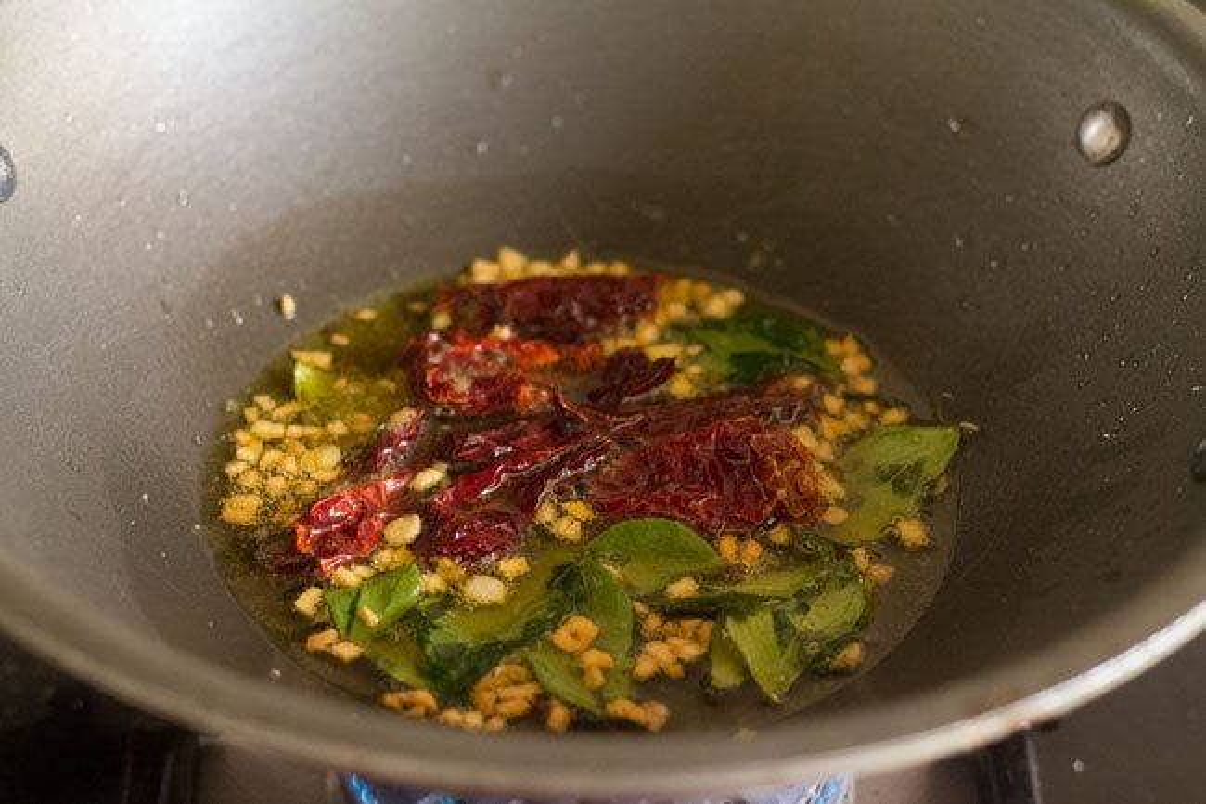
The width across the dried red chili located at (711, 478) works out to 1.8 centimetres.
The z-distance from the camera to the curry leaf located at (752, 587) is 33.7 centimetres.
